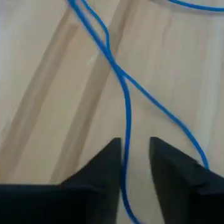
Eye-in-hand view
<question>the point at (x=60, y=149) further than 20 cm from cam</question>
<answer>no</answer>
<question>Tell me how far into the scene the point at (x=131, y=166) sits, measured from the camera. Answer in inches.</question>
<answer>Looks like 4.8 in.</answer>
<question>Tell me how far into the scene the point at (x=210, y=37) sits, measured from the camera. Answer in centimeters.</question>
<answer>Roughly 14.8 cm.</answer>
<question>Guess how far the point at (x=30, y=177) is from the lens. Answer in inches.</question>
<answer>It's roughly 5.0 in from the lens.</answer>
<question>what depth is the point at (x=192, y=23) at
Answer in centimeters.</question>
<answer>That's 15.5 cm.</answer>
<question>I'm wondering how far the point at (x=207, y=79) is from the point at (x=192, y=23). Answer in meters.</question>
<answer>Close to 0.050 m.</answer>
